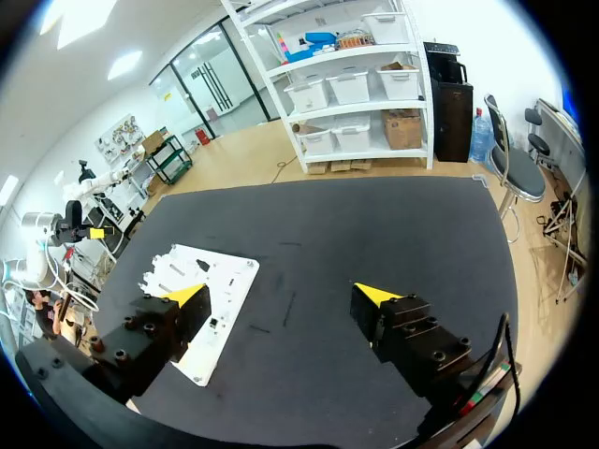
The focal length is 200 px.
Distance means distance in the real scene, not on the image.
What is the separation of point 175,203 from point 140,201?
3.46 metres

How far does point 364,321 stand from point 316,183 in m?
0.38

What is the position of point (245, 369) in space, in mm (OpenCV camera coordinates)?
(-63, 223, 224)

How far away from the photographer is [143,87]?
8.792 feet

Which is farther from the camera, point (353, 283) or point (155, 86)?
point (155, 86)

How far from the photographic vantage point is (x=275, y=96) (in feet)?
4.20

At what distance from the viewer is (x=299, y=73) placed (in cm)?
142.9

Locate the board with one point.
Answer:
(226, 279)

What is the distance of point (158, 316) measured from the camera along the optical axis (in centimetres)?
6.1

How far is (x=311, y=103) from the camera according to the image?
125.2 centimetres

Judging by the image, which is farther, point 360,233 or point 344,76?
point 344,76

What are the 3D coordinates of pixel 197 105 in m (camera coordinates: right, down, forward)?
(-1.757, -2.209, 3.105)

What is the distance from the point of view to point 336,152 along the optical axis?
1.50m

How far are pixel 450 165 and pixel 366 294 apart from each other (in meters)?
1.66

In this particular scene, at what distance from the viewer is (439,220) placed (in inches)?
10.56

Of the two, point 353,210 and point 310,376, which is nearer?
point 310,376

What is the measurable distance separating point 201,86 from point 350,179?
378.3 centimetres

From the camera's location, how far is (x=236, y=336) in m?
0.27
